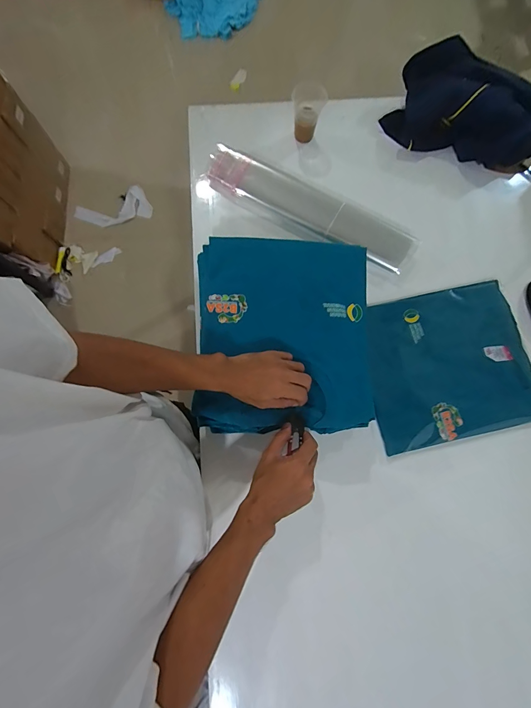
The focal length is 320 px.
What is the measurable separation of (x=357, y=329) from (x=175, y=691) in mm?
551

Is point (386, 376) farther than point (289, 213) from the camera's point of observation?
No

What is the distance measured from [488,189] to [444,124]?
16.9 centimetres

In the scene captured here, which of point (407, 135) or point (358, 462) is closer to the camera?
point (358, 462)

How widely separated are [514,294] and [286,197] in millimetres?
505

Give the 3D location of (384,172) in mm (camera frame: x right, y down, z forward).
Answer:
(264, -403, 708)

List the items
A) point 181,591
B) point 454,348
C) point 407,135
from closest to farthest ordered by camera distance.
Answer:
point 181,591 < point 454,348 < point 407,135

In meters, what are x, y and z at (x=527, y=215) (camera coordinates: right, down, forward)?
(0.570, -0.301, 0.693)

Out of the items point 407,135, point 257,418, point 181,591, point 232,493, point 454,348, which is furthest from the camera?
point 407,135

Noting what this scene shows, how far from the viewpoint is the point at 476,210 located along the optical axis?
27.21 inches

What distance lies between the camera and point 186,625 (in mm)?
357

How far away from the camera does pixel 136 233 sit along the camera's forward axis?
65.42 inches

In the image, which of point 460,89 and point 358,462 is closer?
point 358,462

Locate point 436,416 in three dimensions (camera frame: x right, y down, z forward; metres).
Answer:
(0.317, 0.115, 0.591)

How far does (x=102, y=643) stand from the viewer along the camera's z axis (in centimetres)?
25.7

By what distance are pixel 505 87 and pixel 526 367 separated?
0.544m

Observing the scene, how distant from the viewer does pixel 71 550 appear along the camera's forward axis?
0.826ft

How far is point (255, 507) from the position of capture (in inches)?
17.13

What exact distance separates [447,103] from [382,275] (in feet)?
1.283

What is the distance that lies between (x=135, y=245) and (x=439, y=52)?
1.449 m

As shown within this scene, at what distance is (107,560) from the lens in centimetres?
28.1

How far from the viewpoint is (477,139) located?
26.85 inches

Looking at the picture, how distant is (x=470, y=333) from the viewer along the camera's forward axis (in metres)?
0.628
